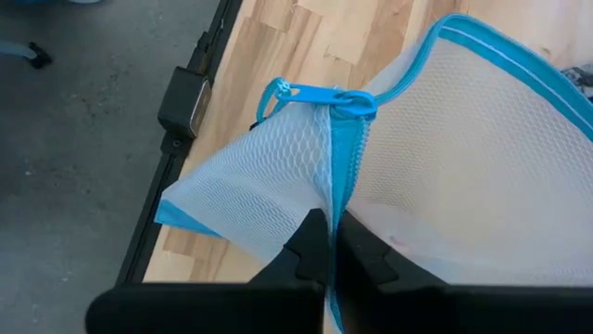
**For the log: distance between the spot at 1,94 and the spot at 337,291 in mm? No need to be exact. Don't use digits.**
one thousand one hundred thirty millimetres

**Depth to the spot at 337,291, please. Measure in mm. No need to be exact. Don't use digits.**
eighty-eight millimetres

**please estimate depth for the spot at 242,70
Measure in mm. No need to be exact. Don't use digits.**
two hundred ninety-nine millimetres

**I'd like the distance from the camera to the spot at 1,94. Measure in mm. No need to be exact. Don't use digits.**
eight hundred twenty millimetres

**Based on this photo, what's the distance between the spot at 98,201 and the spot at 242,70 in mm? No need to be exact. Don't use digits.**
seven hundred eighty-one millimetres

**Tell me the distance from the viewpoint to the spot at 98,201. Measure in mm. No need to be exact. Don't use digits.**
eight hundred fifty-three millimetres

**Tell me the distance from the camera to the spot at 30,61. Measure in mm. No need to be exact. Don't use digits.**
eight hundred eleven millimetres

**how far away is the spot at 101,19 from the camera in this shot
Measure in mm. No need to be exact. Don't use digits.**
nine hundred three millimetres

